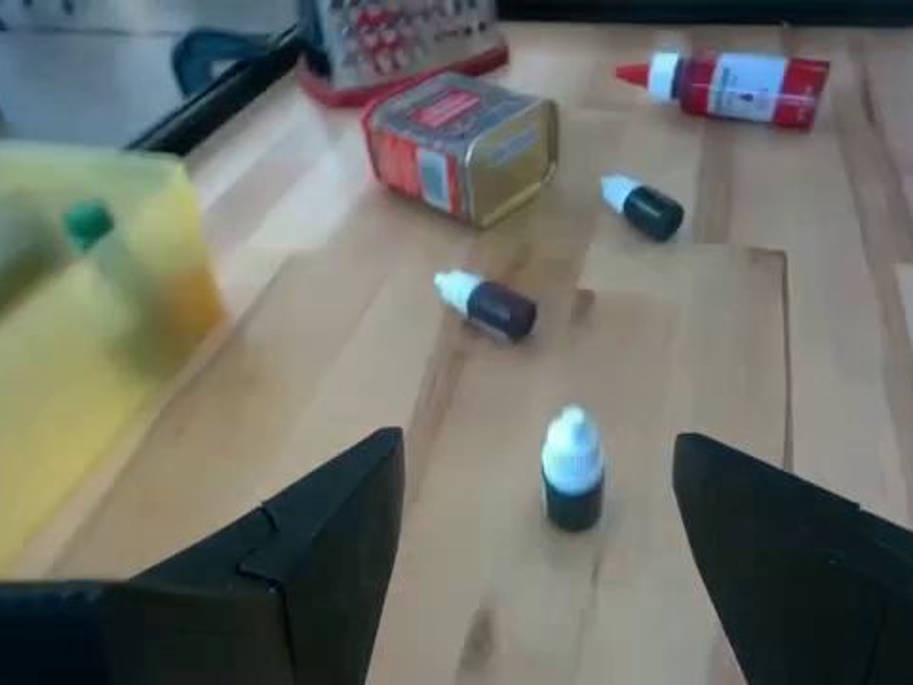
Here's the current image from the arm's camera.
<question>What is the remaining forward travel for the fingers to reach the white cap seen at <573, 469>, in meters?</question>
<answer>0.054 m.</answer>
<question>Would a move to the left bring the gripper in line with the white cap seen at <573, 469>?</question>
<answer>No.</answer>
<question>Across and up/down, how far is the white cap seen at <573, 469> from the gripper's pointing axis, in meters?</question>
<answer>Right: 0.014 m, down: 0.035 m.</answer>
